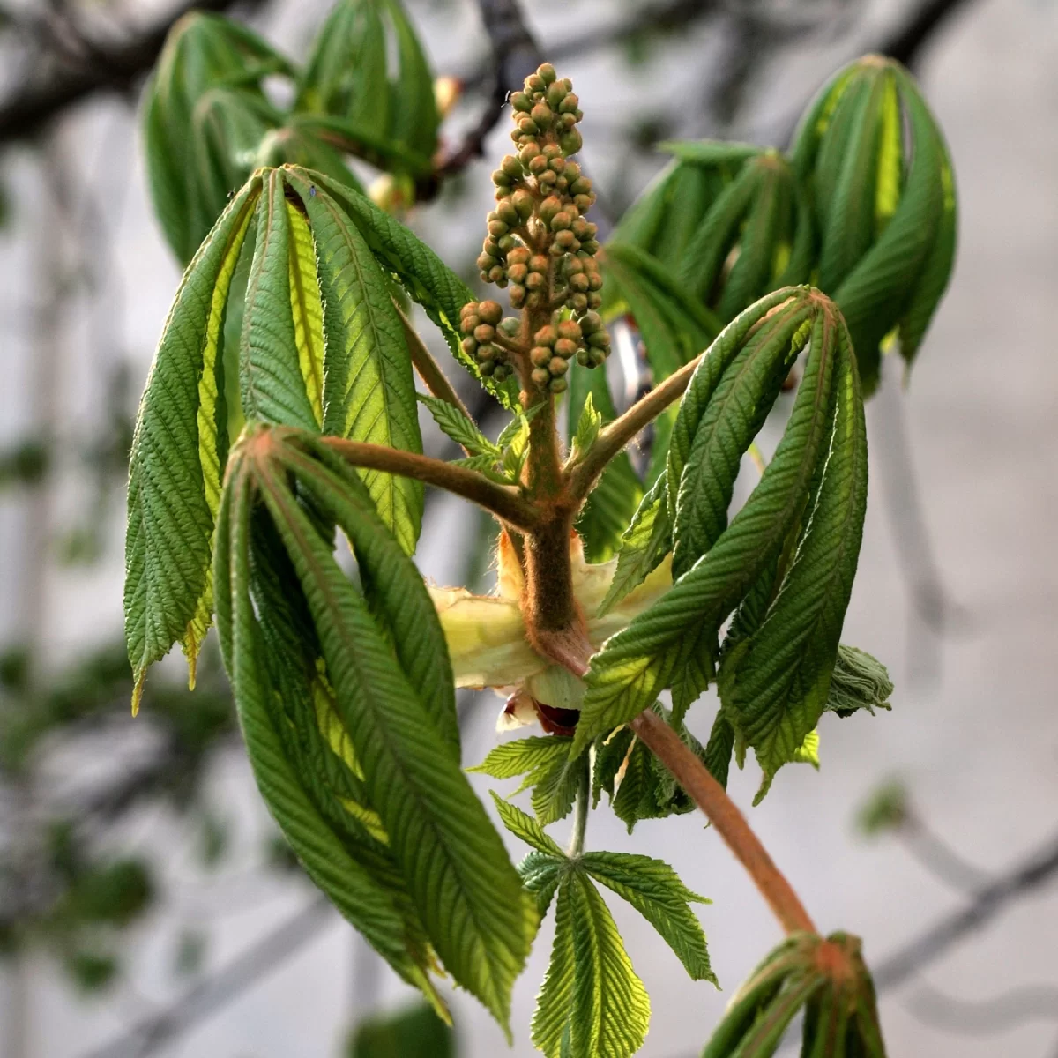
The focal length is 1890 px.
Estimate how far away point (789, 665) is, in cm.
29.2
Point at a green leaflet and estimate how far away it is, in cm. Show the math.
Location: (409, 771)
Endpoints: (257, 437), (507, 1017)
Apparent size = sqrt((507 - 257)^2 + (1017 - 437)^2) = 632 px
Actual size ≈ 8.8 cm
Depth = focal length * actual size / apparent size = 1890 * 8.8 / 632 = 26.3 cm
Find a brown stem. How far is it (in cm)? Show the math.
Location: (724, 819)
Endpoints: (644, 713), (808, 931)
Apparent size = sqrt((808 - 644)^2 + (931 - 713)^2) = 273 px
Actual size ≈ 4.1 cm
Depth = focal length * actual size / apparent size = 1890 * 4.1 / 273 = 28.4 cm
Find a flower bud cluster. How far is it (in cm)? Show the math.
Location: (546, 234)
Endpoints: (540, 69), (552, 390)
Apparent size = sqrt((552 - 540)^2 + (390 - 69)^2) = 321 px
Actual size ≈ 4.9 cm
Depth = focal length * actual size / apparent size = 1890 * 4.9 / 321 = 28.9 cm
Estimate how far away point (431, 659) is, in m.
0.269
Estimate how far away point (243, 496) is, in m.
0.268
